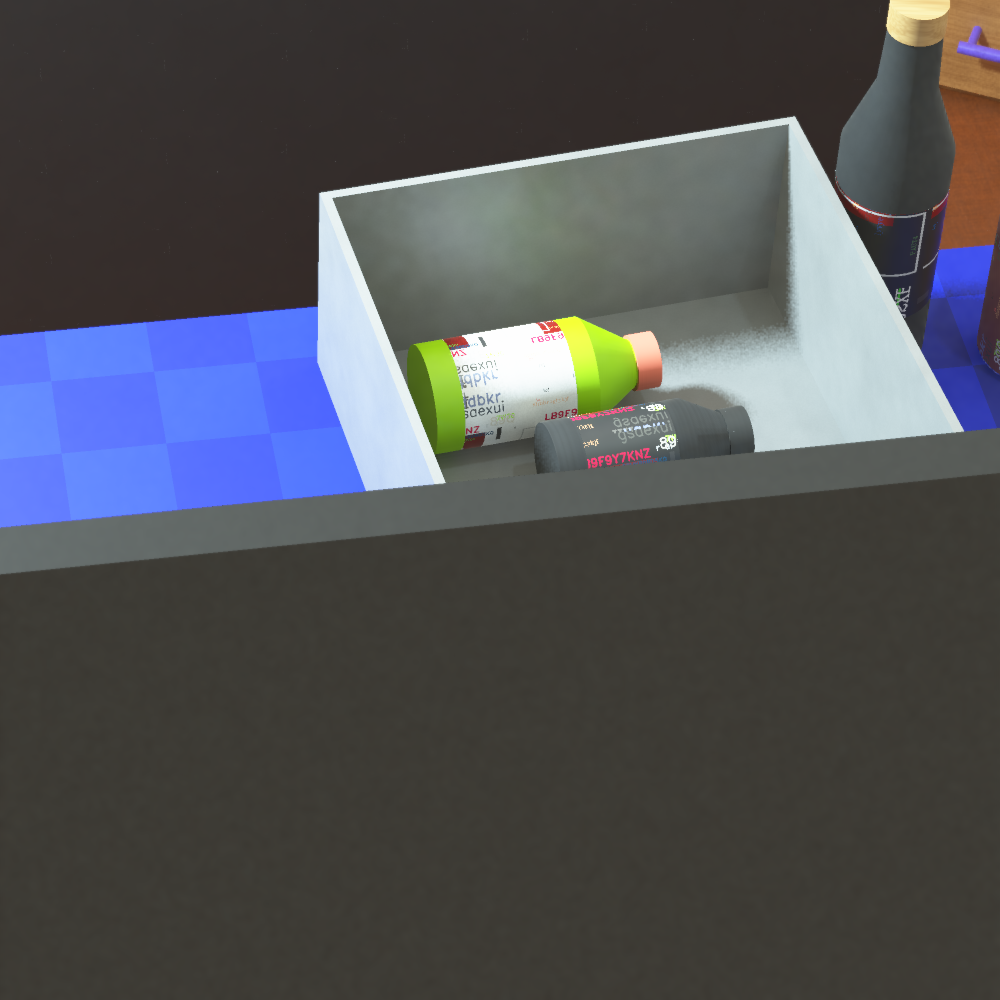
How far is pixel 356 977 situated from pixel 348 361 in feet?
2.118

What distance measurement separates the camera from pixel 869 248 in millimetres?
1963

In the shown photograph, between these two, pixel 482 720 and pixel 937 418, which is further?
pixel 937 418

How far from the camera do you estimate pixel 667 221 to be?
2008 mm

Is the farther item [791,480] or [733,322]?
[733,322]

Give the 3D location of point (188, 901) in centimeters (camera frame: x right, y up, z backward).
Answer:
(-10.7, -13.8, -128.6)

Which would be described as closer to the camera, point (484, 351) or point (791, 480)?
point (791, 480)

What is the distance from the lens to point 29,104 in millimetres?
2360

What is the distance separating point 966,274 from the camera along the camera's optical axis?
2086mm

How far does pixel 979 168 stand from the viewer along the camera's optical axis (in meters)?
3.313

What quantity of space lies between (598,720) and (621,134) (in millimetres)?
1252

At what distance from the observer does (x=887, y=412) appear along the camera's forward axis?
191.3 centimetres

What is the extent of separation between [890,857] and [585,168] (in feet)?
2.288

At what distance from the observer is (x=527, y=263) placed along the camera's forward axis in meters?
2.000

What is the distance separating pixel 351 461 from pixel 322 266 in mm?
103

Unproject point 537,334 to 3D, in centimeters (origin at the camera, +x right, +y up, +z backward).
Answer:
(1.9, 8.6, -194.7)

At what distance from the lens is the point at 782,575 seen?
4.006 ft
